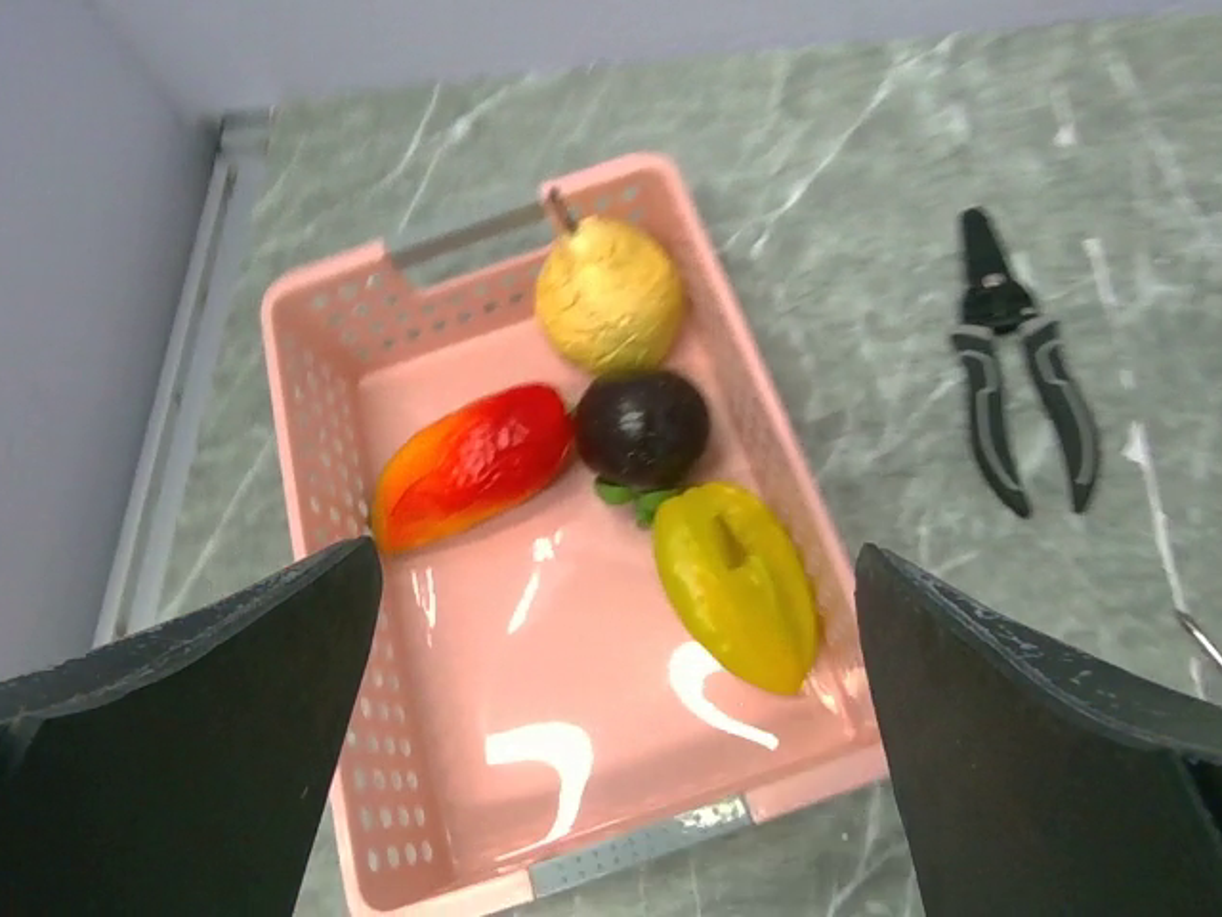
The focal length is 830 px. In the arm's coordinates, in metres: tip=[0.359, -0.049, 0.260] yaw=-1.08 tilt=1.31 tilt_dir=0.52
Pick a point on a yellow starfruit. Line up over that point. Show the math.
Yellow starfruit: pixel (736, 583)
Where the gripper would land: (685, 722)
Offset right in the image ≈ 0.025 m
Offset up in the image ≈ 0.050 m
Image right, in the arm's axes = (cos(yaw), sin(yaw)) = (cos(-1.08), sin(-1.08)) = (0.471, -0.882)
Image up, in the arm's axes = (-sin(yaw), cos(yaw)) = (0.882, 0.471)
Move = offset right · image right + offset up · image up = 0.025 · (0.471, -0.882) + 0.050 · (0.882, 0.471) = (0.056, 0.002) m
Target = tip + move = (0.359, -0.049) + (0.056, 0.002) = (0.415, -0.047) m
Distance to move = √(0.056² + 0.002²) = 0.056 m
Lined up already (within 0.02 m)? 0.056 ≥ 0.02, so no
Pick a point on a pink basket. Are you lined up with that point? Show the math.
Pink basket: pixel (329, 365)
Where the gripper would land: (685, 722)
Offset right in the image ≈ -0.182 m
Offset up in the image ≈ 0.173 m
Image right, in the arm's axes = (cos(yaw), sin(yaw)) = (cos(-1.08), sin(-1.08)) = (0.471, -0.882)
Image up, in the arm's axes = (-sin(yaw), cos(yaw)) = (0.882, 0.471)
Move = offset right · image right + offset up · image up = -0.182 · (0.471, -0.882) + 0.173 · (0.882, 0.471) = (0.067, 0.242) m
Target = tip + move = (0.359, -0.049) + (0.067, 0.242) = (0.426, 0.193) m
Distance to move = √(0.067² + 0.242²) = 0.251 m
Lined up (within 0.02 m)? 0.251 ≥ 0.02, so no
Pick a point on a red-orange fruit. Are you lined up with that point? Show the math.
Red-orange fruit: pixel (474, 461)
Where the gripper would land: (685, 722)
Offset right in the image ≈ -0.095 m
Offset up in the image ≈ 0.111 m
Image right, in the arm's axes = (cos(yaw), sin(yaw)) = (cos(-1.08), sin(-1.08)) = (0.471, -0.882)
Image up, in the arm's axes = (-sin(yaw), cos(yaw)) = (0.882, 0.471)
Move = offset right · image right + offset up · image up = -0.095 · (0.471, -0.882) + 0.111 · (0.882, 0.471) = (0.053, 0.136) m
Target = tip + move = (0.359, -0.049) + (0.053, 0.136) = (0.412, 0.087) m
Distance to move = √(0.053² + 0.136²) = 0.146 m
Lined up (within 0.02 m)? 0.146 ≥ 0.02, so no
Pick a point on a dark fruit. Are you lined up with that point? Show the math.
Dark fruit: pixel (640, 426)
Where the gripper would land: (685, 722)
Offset right in the image ≈ -0.016 m
Offset up in the image ≈ 0.121 m
Image right, in the arm's axes = (cos(yaw), sin(yaw)) = (cos(-1.08), sin(-1.08)) = (0.471, -0.882)
Image up, in the arm's axes = (-sin(yaw), cos(yaw)) = (0.882, 0.471)
Move = offset right · image right + offset up · image up = -0.016 · (0.471, -0.882) + 0.121 · (0.882, 0.471) = (0.099, 0.071) m
Target = tip + move = (0.359, -0.049) + (0.099, 0.071) = (0.458, 0.022) m
Distance to move = √(0.099² + 0.071²) = 0.122 m
Lined up (within 0.02 m)? 0.122 ≥ 0.02, so no
